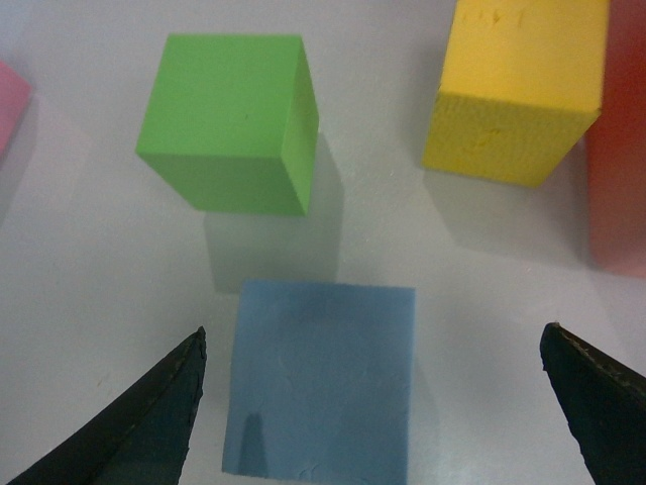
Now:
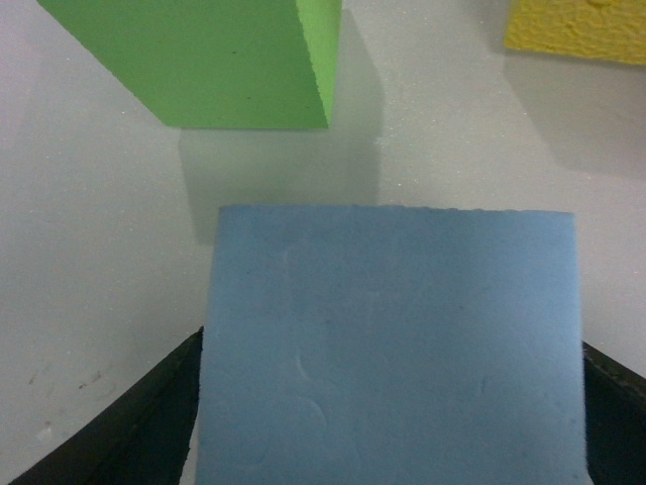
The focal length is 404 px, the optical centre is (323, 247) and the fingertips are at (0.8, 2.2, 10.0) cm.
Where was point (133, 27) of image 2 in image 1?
[190, 170]
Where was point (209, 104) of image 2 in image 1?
[228, 202]
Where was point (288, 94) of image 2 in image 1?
[279, 200]
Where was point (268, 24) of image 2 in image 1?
[269, 173]
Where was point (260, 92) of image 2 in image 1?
[261, 198]
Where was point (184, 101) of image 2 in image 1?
[212, 200]
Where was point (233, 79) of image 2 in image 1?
[245, 191]
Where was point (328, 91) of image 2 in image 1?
[305, 197]
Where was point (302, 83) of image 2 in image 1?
[288, 196]
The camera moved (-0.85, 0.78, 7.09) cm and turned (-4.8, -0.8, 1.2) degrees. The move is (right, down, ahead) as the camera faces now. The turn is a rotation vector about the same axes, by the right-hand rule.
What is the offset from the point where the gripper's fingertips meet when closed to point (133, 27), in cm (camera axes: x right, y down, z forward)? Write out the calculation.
In image 1: (190, 170)
Lens distortion: small
With the camera's turn undone = (190, 170) rotated by (4.8, 0.8, -1.2) degrees = (192, 138)
Shift in y = 138 - 27 = 111 px
Pixels from centre = 138 - 247 = -109 px
Depth = (focal length * move down - pixels from centre * move ahead) / shift = (404 * 0.78 - (-109) * 7.09) / 111 = (315.12 - (-772.81)) / 111 = 1087.93 / 111 = 9.8 cm
Right of the camera = (x - centre x) * depth / focal length = (133 - 323) * 9.8 / 404 = -4.6 cm
Down from the camera = (y - centre y) * depth / focal length = (27 - 247) * 9.8 / 404 = -5.3 cm
Offset = (right, down, depth) - fingertips = (-4.6, -5.3, 9.8) - (0.8, 2.2, 10.0) = (-5.4, -7.5, -0.2) cm
Would the fingertips close on that exact spot? no
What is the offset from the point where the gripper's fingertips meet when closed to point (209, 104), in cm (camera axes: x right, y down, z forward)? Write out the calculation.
In image 1: (228, 202)
Lens distortion: small
With the camera's turn undone = (228, 202) rotated by (4.8, 0.8, -1.2) degrees = (231, 170)
Shift in y = 170 - 104 = 66 px
Pixels from centre = 170 - 247 = -77 px
Depth = (focal length * move down - pixels from centre * move ahead) / shift = (404 * 0.78 - (-77) * 7.09) / 66 = (315.12 - (-545.93)) / 66 = 861.05 / 66 = 13.0 cm
Right of the camera = (x - centre x) * depth / focal length = (209 - 323) * 13.0 / 404 = -3.7 cm
Down from the camera = (y - centre y) * depth / focal length = (104 - 247) * 13.0 / 404 = -4.6 cm
Offset = (right, down, depth) - fingertips = (-3.7, -4.6, 13.0) - (0.8, 2.2, 10.0) = (-4.5, -6.8, 3.0) cm
Would the fingertips close on that exact spot? no
